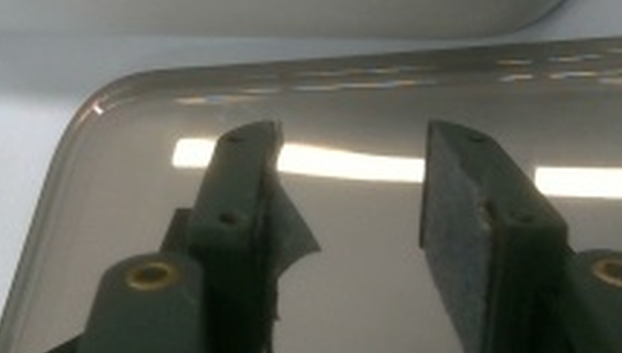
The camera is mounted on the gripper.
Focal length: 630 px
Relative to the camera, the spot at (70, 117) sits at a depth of 24.4cm.
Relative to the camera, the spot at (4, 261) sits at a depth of 23.3cm.
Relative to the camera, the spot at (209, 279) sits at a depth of 7.5cm.
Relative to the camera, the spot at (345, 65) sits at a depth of 18.9cm.
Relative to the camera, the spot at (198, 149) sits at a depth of 20.7cm.
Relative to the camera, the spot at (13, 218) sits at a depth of 23.8cm.
